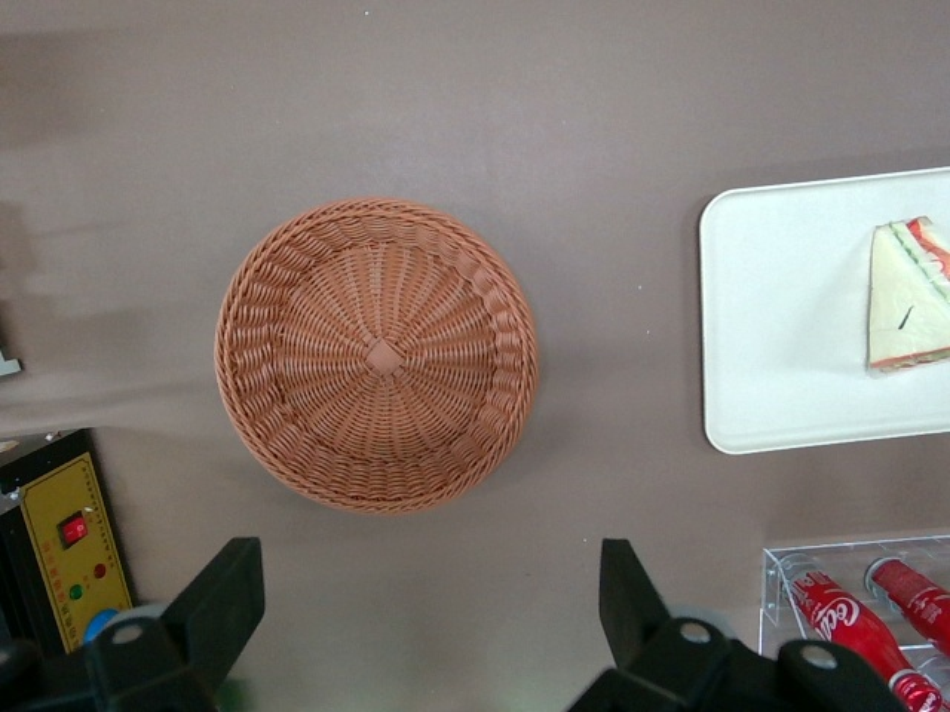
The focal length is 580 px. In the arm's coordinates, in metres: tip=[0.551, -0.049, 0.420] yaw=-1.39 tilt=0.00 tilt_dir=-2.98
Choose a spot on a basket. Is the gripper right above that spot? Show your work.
Basket: at (377, 347)
Going straight down, the gripper lands at: (464, 346)
Error right in the image ~ -0.085 m
Error up in the image ~ 0.000 m
Image right, in the arm's axes = (cos(yaw), sin(yaw)) = (cos(-1.39), sin(-1.39)) = (0.180, -0.984)
Image up, in the arm's axes = (-sin(yaw), cos(yaw)) = (0.984, 0.180)
Move = error right * image right + error up * image up = -0.085 * (0.180, -0.984) + 0.000 * (0.984, 0.180) = (-0.015, 0.084) m
Goal = tip + move = (0.551, -0.049) + (-0.015, 0.084) = (0.536, 0.035) m
Length of the move = sqrt((-0.015)**2 + 0.084**2) = 0.085 m
Lined up (within 0.02 m)? 0.085 >= 0.02, so no
